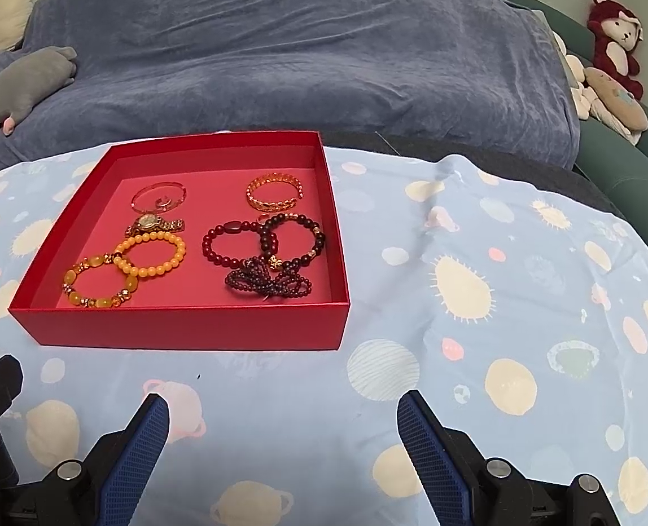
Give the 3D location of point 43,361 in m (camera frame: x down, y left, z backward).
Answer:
(0.070, 0.214, -0.198)

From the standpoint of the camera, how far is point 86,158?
0.43 metres

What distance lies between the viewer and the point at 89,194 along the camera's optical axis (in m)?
0.29

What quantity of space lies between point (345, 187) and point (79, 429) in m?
0.34

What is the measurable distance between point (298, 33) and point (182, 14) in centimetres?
42.9

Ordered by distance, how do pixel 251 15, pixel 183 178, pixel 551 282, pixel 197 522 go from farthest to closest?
pixel 251 15
pixel 183 178
pixel 551 282
pixel 197 522

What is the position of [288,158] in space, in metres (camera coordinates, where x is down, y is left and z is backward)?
(-0.119, 0.038, -0.383)

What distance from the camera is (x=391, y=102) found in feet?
2.82

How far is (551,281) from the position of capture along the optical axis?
0.30 m

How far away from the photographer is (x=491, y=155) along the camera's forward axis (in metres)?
0.50

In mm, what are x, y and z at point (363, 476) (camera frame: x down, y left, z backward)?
(120, -26, -172)

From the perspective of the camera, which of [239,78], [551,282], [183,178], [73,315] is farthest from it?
[239,78]

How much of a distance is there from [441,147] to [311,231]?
0.29 m

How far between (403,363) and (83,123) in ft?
3.26

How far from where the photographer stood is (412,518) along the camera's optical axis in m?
0.15

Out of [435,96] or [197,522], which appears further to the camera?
[435,96]

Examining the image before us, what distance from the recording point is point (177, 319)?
0.19m

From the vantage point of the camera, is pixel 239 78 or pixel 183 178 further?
pixel 239 78

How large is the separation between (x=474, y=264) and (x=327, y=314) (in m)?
0.18

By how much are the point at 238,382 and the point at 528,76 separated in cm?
135.4

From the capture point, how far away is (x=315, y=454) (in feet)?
0.59

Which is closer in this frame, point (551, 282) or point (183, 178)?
point (551, 282)

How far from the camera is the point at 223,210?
334 millimetres
